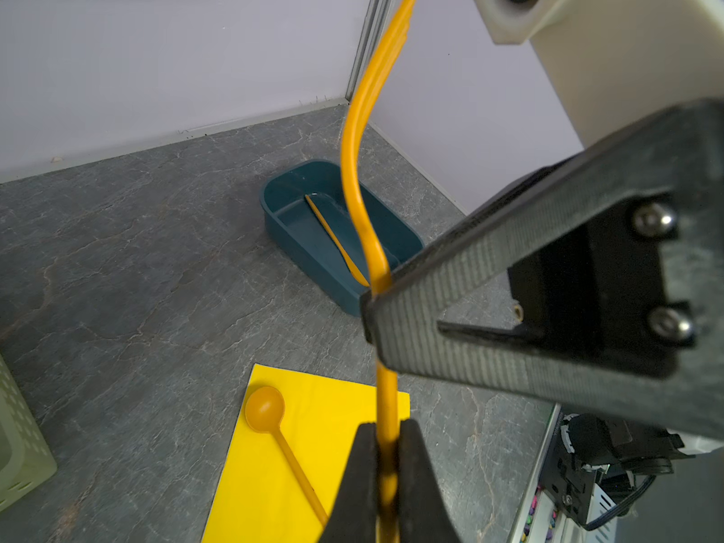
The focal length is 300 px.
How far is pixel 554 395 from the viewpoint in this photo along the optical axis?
65 millimetres

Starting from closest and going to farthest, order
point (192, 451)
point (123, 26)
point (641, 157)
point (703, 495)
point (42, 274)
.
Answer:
point (641, 157) → point (192, 451) → point (42, 274) → point (123, 26) → point (703, 495)

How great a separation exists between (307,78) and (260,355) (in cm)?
56.9

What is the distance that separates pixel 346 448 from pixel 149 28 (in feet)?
1.864

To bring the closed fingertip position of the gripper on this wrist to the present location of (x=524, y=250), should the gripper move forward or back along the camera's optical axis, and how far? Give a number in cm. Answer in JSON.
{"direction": "back", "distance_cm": 3.0}

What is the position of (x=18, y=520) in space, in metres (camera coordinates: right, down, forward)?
(-0.271, 0.184, 0.264)

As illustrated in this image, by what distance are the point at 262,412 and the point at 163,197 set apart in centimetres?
32.2

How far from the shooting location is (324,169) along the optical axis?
512mm

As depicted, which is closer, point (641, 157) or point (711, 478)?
point (641, 157)

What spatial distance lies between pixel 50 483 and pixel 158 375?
3.98 inches

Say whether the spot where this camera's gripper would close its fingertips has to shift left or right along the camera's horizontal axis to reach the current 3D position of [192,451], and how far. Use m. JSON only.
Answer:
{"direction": "left", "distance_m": 0.171}

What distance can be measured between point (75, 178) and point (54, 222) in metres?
0.071

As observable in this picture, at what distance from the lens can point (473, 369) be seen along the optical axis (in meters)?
0.067

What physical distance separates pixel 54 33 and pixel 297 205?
1.064 ft

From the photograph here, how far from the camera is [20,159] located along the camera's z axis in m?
0.424

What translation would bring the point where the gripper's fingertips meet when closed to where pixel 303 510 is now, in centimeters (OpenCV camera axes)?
(-6.3, 17.5, 22.0)

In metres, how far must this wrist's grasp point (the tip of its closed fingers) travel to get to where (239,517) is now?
0.290

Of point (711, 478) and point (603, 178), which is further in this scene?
point (711, 478)

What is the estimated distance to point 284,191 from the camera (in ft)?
1.591

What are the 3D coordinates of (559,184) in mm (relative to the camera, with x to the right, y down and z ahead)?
(43, -18, 63)

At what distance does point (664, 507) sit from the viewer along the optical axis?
0.437m

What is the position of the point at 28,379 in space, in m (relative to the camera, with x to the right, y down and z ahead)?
(-0.312, 0.094, 0.310)

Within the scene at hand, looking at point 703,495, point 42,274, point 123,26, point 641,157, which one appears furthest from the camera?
point 703,495

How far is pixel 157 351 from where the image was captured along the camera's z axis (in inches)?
13.88

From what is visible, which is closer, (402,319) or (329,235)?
(402,319)

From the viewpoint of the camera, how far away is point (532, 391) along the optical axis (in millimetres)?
65

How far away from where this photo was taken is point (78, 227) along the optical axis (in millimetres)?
397
